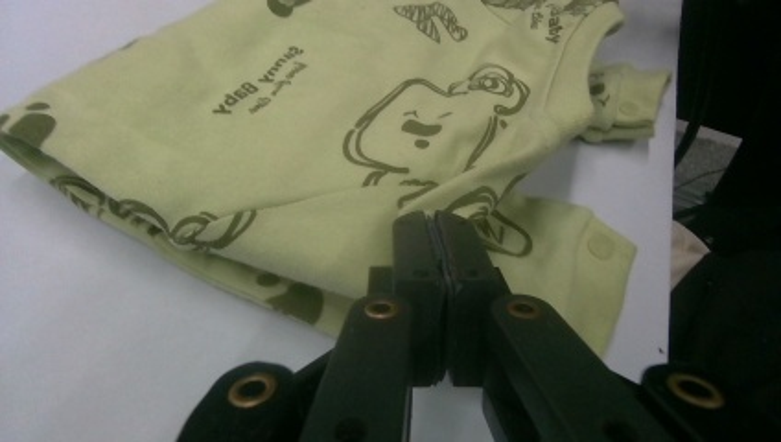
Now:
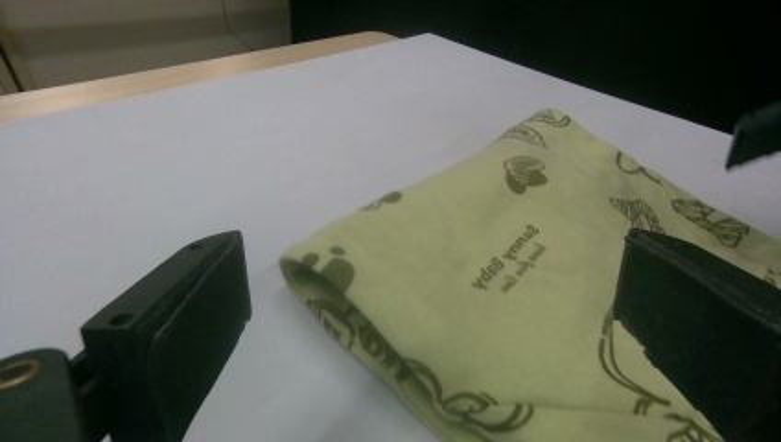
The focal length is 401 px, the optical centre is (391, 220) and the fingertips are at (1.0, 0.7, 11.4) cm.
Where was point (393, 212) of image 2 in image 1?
[123, 57]
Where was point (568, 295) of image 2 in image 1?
[323, 102]
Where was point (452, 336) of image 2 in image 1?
[176, 166]
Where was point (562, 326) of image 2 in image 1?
[310, 132]
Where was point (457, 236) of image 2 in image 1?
[203, 69]
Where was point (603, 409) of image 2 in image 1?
[328, 191]
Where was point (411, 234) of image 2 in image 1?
[144, 76]
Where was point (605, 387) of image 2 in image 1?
[338, 171]
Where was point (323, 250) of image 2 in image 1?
[18, 108]
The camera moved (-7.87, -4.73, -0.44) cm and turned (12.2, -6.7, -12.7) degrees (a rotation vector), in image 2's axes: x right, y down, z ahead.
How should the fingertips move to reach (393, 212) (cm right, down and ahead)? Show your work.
Same point in image 1: (123, 57)
Lens distortion: small
Without the rotation = (123, 57) rotated by (-12.2, 6.7, 12.7) degrees = (229, 114)
Disparity in x = 229 - 393 = -164 px
Pixels from centre = 229 - 391 = -162 px
Depth = (focal length × move right - pixels from centre × move ahead) / disparity = (401 × (-7.87) - (-162) × (-0.44)) / (-164) = (-3155.87 - 71.28) / (-164) = -3227.15 / (-164) = 19.7 cm
Right of the camera = (x - centre x) × depth / focal length = (393 - 391) × 19.7 / 401 = 0.1 cm
Down from the camera = (y - centre y) × depth / focal length = (212 - 220) × 19.7 / 401 = -0.4 cm
From the fingertips = (right, down, depth) - fingertips = (0.1, -0.4, 19.7) - (1.0, 0.7, 11.4) = (-0.9, -1.1, 8.3) cm
Between the fingers? no
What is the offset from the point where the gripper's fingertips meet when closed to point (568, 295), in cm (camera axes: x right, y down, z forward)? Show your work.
Same point in image 1: (323, 102)
Lens distortion: small
Without the rotation = (323, 102) rotated by (-12.2, 6.7, 12.7) degrees = (389, 184)
Disparity in x = 389 - 568 = -179 px
Pixels from centre = 389 - 391 = -2 px
Depth = (focal length × move right - pixels from centre × move ahead) / disparity = (401 × (-7.87) - (-2) × (-0.44)) / (-179) = (-3155.87 - 0.88) / (-179) = -3156.75 / (-179) = 17.6 cm
Right of the camera = (x - centre x) × depth / focal length = (568 - 391) × 17.6 / 401 = 7.8 cm
Down from the camera = (y - centre y) × depth / focal length = (295 - 220) × 17.6 / 401 = 3.3 cm
From the fingertips = (right, down, depth) - fingertips = (7.8, 3.3, 17.6) - (1.0, 0.7, 11.4) = (6.8, 2.6, 6.2) cm
Between the fingers? no
